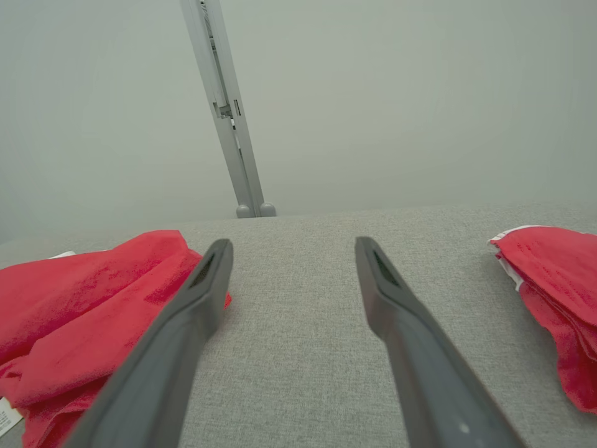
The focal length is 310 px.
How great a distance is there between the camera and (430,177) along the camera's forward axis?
0.728m

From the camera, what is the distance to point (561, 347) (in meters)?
0.189

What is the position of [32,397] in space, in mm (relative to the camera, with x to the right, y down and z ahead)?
(-191, 125, 203)

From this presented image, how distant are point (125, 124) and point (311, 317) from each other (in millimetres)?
736

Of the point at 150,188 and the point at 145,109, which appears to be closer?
the point at 145,109

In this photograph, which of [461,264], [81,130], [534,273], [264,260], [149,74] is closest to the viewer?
[534,273]

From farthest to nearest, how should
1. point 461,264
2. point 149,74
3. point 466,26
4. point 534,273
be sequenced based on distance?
point 149,74
point 466,26
point 461,264
point 534,273

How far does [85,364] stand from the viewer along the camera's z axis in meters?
0.211

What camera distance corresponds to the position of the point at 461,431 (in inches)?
2.22

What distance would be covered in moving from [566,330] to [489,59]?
23.48 inches

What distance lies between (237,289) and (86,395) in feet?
0.490

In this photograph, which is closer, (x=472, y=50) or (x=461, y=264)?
(x=461, y=264)

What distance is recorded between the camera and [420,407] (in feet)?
0.213

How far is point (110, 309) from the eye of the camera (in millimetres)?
240

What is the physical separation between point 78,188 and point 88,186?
0.126ft

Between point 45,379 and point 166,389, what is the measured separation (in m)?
0.226

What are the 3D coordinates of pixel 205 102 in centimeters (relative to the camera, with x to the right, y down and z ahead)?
(-21.7, -28.3, 70.2)

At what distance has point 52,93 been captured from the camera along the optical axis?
28.48 inches

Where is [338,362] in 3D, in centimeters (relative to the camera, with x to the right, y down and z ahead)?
(3.0, 10.4, 23.1)

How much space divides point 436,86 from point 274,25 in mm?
351

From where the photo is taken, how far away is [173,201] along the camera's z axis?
2.775ft

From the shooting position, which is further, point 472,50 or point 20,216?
point 20,216

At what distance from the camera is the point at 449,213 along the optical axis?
40.5 cm
